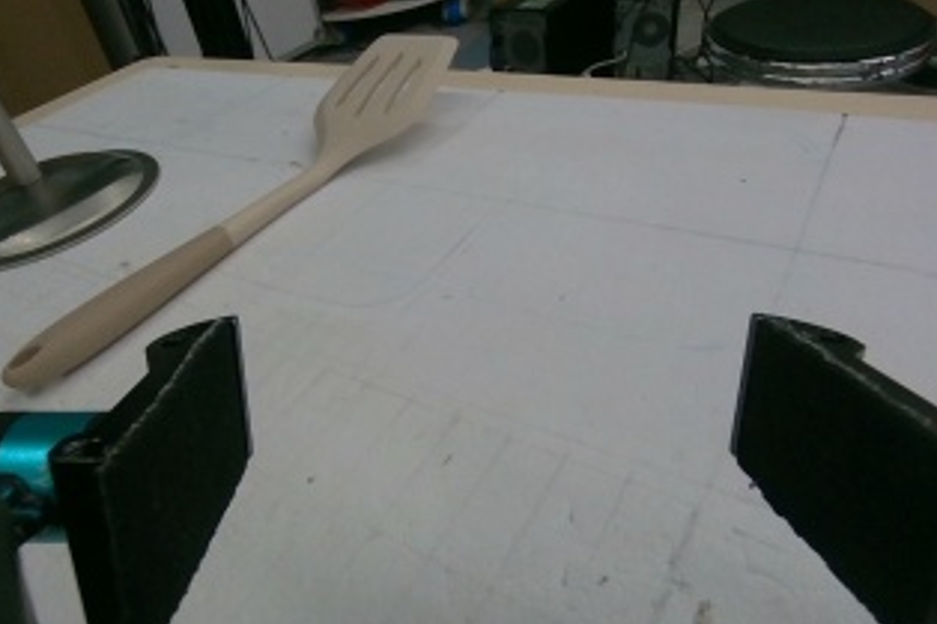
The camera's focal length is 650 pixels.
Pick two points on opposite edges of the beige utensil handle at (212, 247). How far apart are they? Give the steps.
Real size ≈ 19.4 cm
Edges: (7, 384), (329, 169)
Size in pixels = √((329 - 7)² + (384 - 169)²) = 387 px
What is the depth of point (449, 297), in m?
0.270
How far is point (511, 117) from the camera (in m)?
0.395
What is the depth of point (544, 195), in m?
0.318
